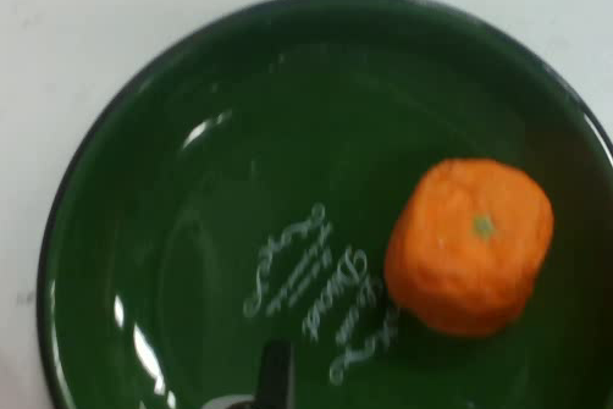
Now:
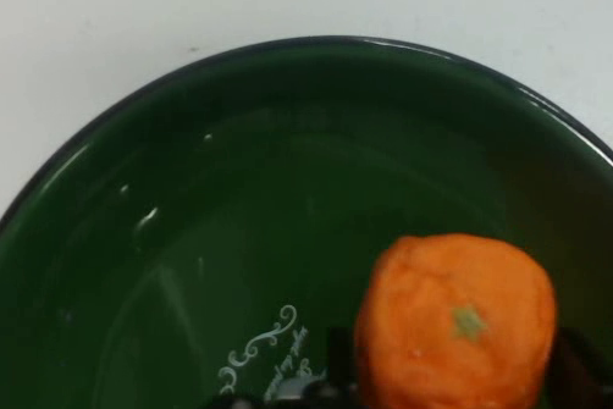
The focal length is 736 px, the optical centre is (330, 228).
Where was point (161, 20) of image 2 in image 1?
out of view
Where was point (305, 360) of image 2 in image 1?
[328, 249]
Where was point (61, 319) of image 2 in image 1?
[141, 194]
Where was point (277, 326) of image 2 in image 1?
[309, 219]
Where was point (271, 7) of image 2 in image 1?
out of view
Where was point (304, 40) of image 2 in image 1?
out of view
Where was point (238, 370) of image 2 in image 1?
[274, 252]
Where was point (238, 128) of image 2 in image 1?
[296, 60]
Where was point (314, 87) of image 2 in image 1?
[361, 33]
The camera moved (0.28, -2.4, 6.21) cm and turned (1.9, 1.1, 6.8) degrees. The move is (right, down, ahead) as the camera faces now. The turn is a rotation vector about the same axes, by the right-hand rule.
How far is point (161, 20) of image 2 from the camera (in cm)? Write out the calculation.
Match in image 1: out of view, so can't triangulate
Depth by eye ≈ 28.5 cm
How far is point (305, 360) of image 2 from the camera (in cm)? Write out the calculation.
Match in image 1: (328, 249)
Lens distortion: small
Without the rotation = (328, 249) rotated by (-1.9, -1.1, -6.8) degrees = (318, 274)
Shift in y = 274 − 360 = -86 px
Pixels from centre = 274 − 228 = 46 px
Depth = (focal length × move down − pixels from centre × move ahead) / shift = (736 × (-2.4) − 46 × 6.21) / (-86) = (-1766.4 − 285.66) / (-86) = -2052.06 / (-86) = 23.9 cm
